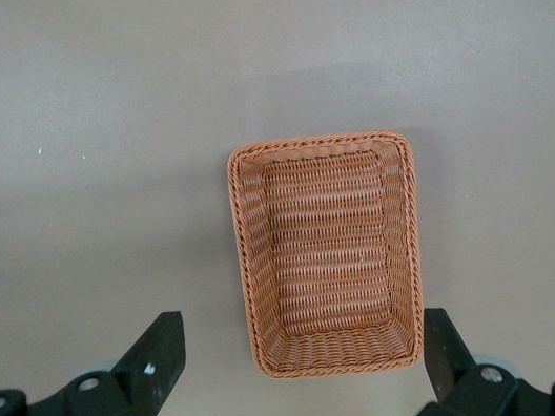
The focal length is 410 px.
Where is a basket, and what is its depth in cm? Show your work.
Location: (323, 206)
Edge pixels: (317, 136), (340, 372)
Size in pixels = √((340 − 317)² + (372 − 136)²) = 237 px
Physical size ≈ 32.5 cm
Distance = focal length × physical size / size in pixels = 410 × 32.5 / 237 = 56.2 cm
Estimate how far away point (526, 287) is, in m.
0.61
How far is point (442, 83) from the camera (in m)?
0.57
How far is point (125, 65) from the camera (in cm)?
57.6
